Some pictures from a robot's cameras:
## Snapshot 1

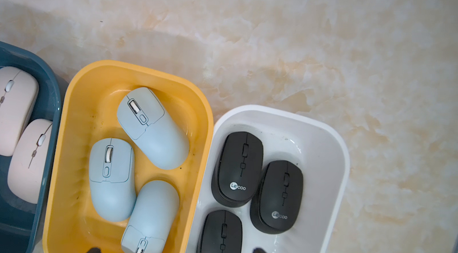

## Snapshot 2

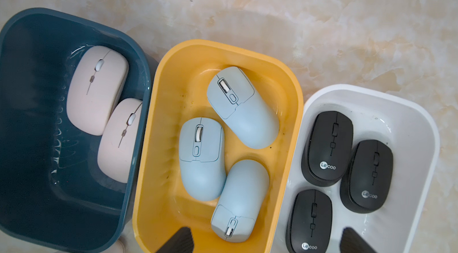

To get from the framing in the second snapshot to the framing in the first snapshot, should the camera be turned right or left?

right

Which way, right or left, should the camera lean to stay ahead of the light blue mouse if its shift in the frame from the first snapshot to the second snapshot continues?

right

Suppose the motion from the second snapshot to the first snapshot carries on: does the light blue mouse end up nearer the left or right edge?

left

